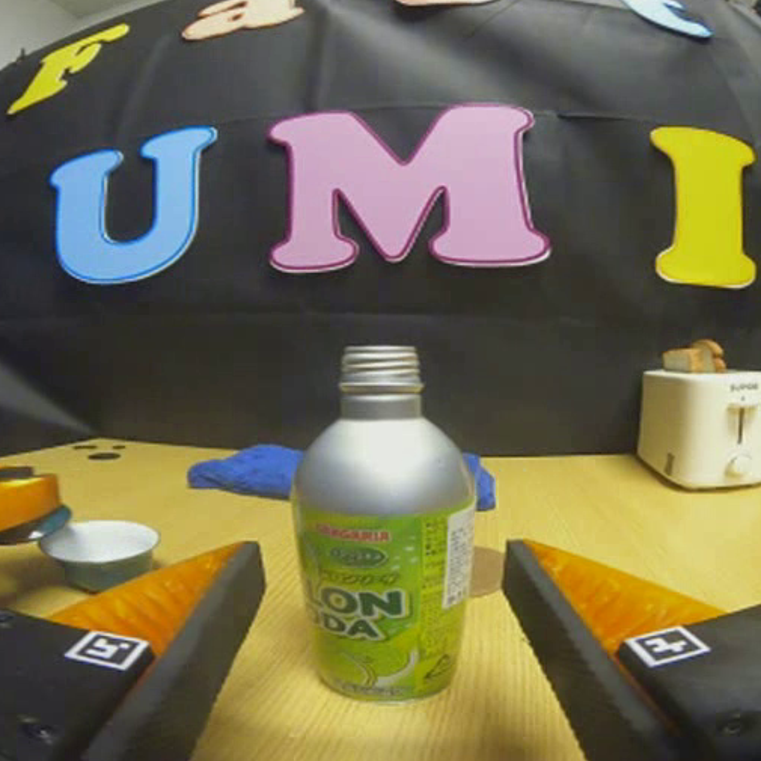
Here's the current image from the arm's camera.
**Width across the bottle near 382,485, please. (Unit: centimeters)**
Probably around 6 centimeters.

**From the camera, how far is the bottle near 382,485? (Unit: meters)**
Close to 0.15 meters.

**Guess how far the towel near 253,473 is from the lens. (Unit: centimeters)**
53 centimeters.

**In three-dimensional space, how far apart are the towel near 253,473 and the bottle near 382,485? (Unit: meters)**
Roughly 0.42 meters in a straight line.

